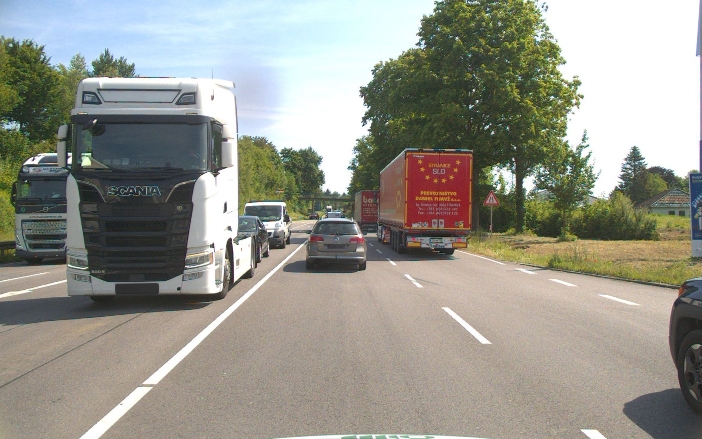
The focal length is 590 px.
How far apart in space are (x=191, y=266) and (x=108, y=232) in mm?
1412

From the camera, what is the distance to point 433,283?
14.0m

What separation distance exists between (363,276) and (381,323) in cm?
682

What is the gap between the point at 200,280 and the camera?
31.5 ft

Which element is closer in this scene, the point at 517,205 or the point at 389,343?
the point at 389,343

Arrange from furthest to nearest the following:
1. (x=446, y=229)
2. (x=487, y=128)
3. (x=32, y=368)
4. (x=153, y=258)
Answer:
(x=487, y=128), (x=446, y=229), (x=153, y=258), (x=32, y=368)

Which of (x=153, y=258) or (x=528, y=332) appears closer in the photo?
(x=528, y=332)

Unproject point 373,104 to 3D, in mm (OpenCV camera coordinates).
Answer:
(1715, -11214, 62480)

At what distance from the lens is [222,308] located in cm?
966

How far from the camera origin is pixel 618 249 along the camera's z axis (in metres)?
26.8

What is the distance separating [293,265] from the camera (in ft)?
60.6

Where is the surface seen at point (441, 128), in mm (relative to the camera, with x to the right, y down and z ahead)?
(5190, -5122, 36236)

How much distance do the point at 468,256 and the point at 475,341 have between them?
16.5 metres

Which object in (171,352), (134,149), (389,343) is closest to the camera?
(171,352)

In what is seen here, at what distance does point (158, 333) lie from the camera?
7.62 metres

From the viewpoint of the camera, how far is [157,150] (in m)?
11.6

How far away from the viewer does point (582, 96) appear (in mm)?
42413

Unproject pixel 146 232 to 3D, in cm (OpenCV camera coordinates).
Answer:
(-342, 26, 960)

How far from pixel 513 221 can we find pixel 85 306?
48.2m

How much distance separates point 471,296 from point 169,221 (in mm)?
6109

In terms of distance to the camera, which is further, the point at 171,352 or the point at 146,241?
the point at 146,241

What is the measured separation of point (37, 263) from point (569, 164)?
28408 millimetres

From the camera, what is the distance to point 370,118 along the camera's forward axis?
66.1 m
